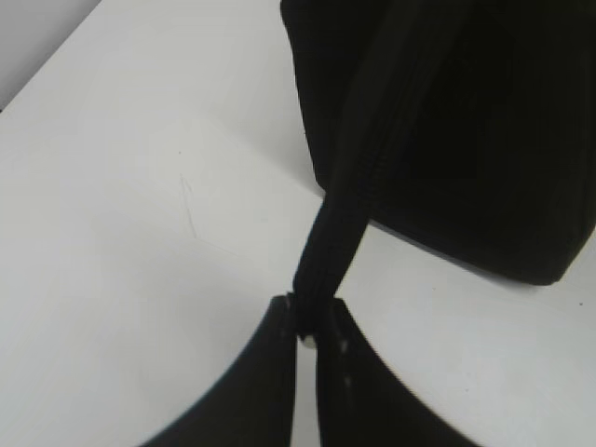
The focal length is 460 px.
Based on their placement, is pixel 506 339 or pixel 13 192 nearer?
pixel 506 339

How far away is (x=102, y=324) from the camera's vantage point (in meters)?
0.282

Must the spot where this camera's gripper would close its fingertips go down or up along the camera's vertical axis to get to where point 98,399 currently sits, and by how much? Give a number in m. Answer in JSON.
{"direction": "down", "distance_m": 0.076}

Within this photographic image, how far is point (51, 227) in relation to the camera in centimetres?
32.3

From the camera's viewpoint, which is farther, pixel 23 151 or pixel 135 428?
pixel 23 151

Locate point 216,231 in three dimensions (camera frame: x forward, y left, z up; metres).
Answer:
(0.286, 0.053, -0.013)

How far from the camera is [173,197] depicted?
1.001 feet

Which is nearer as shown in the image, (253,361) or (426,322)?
(253,361)

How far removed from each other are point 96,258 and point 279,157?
137 mm

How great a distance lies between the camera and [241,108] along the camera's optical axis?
1.054ft

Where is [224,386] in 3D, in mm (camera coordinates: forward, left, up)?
(78, 13, -30)

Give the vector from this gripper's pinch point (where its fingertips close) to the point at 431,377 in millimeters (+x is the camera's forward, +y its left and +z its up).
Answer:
(105, -62, -49)

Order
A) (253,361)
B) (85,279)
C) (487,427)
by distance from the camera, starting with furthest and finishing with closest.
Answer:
1. (85,279)
2. (487,427)
3. (253,361)

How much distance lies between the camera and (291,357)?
0.089m

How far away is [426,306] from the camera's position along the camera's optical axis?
0.782 feet

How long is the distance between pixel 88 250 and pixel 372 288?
0.189m

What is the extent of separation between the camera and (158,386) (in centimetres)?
25.8

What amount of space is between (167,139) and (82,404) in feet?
0.582

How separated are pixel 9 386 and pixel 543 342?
306mm

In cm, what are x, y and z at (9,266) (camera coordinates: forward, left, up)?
(32.0, 20.2, -3.9)

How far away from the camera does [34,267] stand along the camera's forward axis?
12.31 inches

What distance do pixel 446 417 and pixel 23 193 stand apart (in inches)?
12.69

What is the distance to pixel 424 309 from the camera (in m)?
0.238

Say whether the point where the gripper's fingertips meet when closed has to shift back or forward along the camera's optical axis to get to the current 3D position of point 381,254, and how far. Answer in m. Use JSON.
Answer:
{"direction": "forward", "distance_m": 0.137}

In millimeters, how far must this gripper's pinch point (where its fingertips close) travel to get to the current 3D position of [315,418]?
136

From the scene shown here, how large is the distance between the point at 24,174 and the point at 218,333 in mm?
211

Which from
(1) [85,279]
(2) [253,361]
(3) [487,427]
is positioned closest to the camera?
(2) [253,361]
